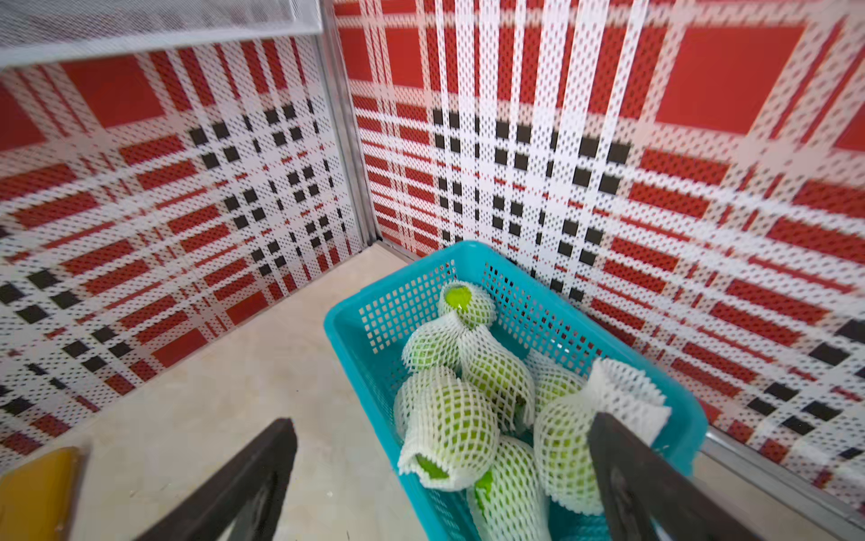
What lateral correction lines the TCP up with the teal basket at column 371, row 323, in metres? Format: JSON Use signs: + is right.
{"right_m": -0.095}
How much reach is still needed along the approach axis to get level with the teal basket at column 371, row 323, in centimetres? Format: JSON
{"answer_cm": 29.1}
